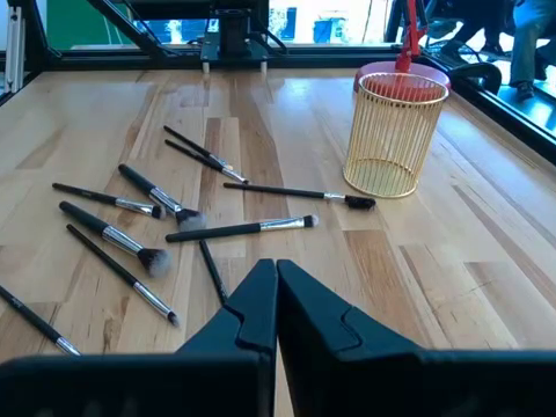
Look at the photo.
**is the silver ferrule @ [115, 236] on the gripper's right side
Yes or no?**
no

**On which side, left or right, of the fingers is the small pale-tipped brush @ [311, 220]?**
right

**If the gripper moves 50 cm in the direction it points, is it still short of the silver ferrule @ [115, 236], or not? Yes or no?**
no

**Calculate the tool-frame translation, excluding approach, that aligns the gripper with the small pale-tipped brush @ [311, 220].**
1.9 in to the right, 2.9 in down

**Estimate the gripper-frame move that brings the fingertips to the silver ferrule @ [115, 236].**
4.7 in to the left, 2.9 in down, 7.4 in forward

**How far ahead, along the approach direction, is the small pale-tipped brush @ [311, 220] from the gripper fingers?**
8.7 in

